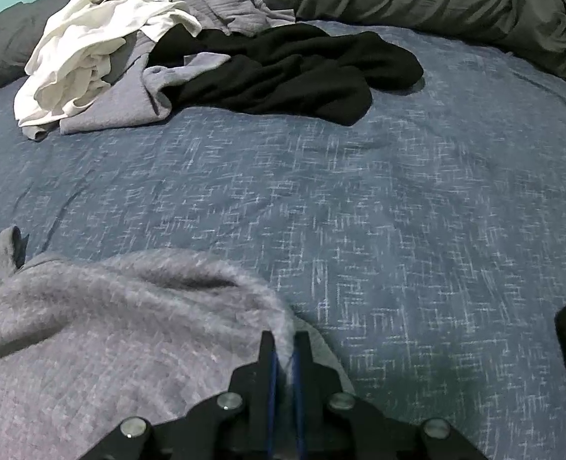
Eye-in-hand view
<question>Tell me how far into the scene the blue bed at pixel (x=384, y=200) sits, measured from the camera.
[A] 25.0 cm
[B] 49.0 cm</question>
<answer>[A] 25.0 cm</answer>
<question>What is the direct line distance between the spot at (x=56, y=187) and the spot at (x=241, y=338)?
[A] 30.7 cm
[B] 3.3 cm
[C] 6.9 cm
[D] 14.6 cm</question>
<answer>[A] 30.7 cm</answer>
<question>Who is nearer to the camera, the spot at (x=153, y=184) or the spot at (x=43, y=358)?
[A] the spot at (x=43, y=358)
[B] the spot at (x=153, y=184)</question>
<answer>[A] the spot at (x=43, y=358)</answer>
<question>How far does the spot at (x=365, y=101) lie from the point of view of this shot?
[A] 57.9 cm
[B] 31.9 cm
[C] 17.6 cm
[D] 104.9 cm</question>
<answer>[B] 31.9 cm</answer>
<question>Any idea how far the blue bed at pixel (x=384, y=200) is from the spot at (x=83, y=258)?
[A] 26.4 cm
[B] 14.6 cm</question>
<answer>[A] 26.4 cm</answer>
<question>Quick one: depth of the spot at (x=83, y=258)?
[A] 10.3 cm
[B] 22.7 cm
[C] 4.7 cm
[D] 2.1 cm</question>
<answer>[B] 22.7 cm</answer>
